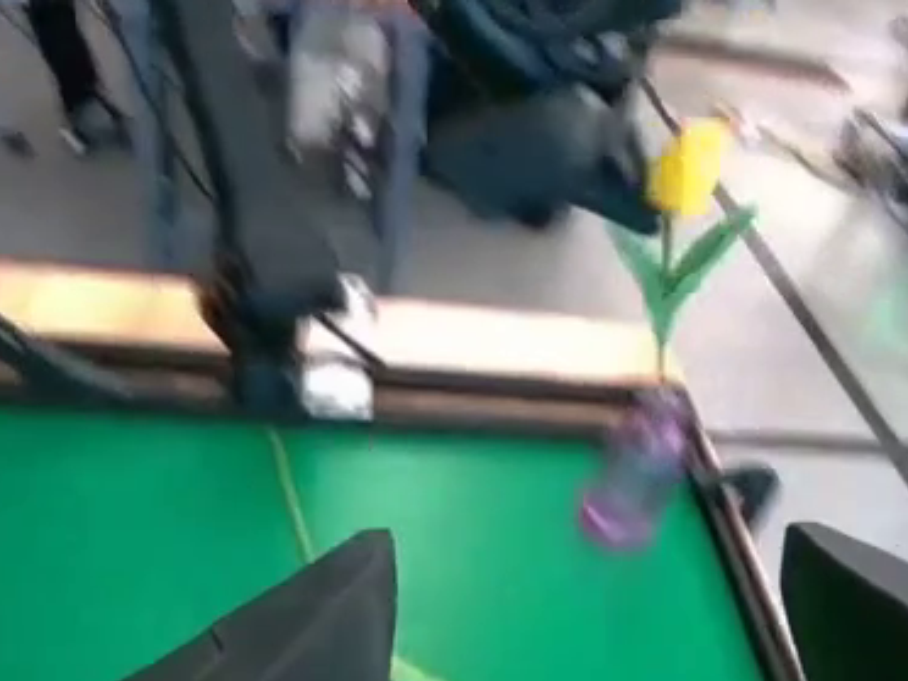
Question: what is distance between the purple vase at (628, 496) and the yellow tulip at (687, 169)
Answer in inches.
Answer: about 10.3 in

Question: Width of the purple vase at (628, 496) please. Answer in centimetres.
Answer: about 6.0 cm

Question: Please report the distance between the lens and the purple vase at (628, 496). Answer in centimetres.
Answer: about 59.4 cm

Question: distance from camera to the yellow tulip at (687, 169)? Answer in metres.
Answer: about 0.407 m

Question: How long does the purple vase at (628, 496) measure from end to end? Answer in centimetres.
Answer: about 13.4 cm

